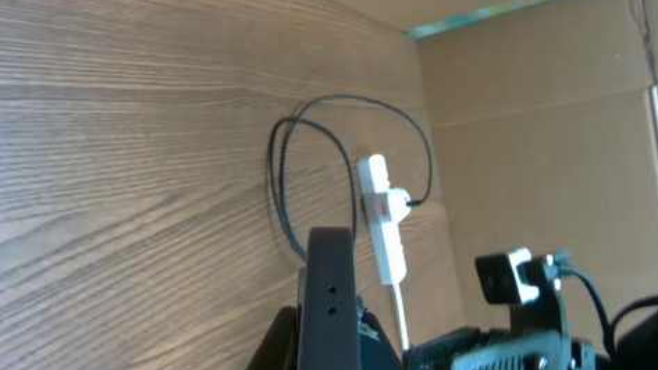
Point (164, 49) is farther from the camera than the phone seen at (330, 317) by 354 mm.
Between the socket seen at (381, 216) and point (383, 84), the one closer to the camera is the socket seen at (381, 216).
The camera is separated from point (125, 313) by 354 mm.
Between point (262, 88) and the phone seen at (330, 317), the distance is 495 mm.
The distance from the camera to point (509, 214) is 996 mm.
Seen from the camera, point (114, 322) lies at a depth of 345 mm.
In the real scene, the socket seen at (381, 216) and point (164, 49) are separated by 402 mm, point to point.
